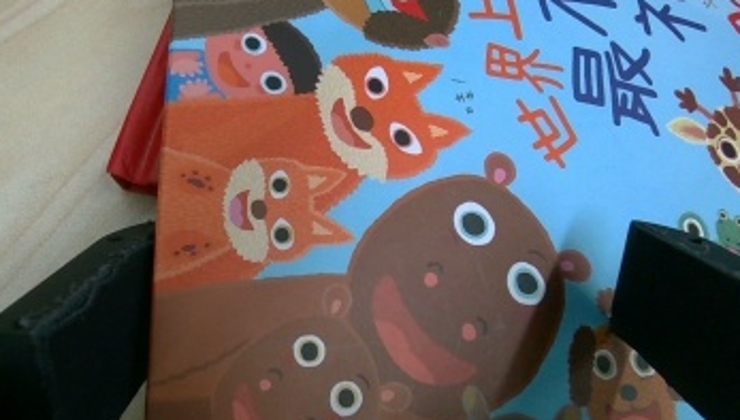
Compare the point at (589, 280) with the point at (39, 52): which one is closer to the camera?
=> point at (589, 280)
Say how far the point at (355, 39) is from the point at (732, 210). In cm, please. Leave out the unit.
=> 9.6
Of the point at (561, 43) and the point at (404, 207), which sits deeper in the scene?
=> point at (561, 43)
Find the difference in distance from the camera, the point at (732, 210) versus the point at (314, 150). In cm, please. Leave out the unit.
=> 2.4
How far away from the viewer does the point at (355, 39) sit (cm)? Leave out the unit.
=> 9.7
